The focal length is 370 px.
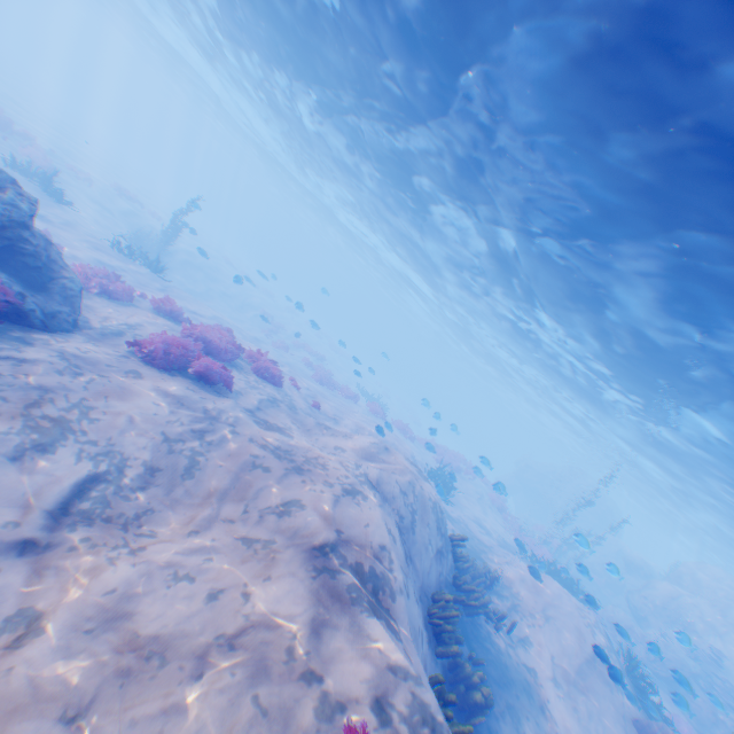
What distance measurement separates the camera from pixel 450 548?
1081 cm

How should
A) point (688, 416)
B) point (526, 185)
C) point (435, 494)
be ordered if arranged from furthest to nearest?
point (688, 416) > point (526, 185) > point (435, 494)

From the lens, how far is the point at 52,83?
62.4m

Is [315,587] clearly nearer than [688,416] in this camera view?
Yes

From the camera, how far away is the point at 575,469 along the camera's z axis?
44062 mm

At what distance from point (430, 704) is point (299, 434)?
7.31 metres

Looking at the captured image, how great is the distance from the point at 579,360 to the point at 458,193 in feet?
43.0

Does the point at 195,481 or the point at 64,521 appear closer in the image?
the point at 64,521

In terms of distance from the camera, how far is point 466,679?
8.24 metres

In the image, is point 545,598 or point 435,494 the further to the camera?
point 545,598

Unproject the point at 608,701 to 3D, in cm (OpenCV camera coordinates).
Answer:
(728, 1008, 1106)

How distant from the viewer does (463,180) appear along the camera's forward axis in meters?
15.5

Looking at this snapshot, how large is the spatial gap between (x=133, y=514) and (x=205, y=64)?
39.9 metres

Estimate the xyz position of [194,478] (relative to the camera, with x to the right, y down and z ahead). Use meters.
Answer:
(-2.86, 1.86, 6.09)

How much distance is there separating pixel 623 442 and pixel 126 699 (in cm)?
3631

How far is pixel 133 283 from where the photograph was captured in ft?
53.6

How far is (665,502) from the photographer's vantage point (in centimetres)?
3759

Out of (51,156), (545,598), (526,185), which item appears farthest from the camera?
(51,156)

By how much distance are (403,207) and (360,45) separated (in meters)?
11.0

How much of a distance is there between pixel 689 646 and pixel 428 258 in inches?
998

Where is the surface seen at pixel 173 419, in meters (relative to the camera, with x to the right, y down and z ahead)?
(-3.77, 1.02, 7.15)

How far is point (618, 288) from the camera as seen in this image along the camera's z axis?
13531mm

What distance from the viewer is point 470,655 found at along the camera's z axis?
902 cm
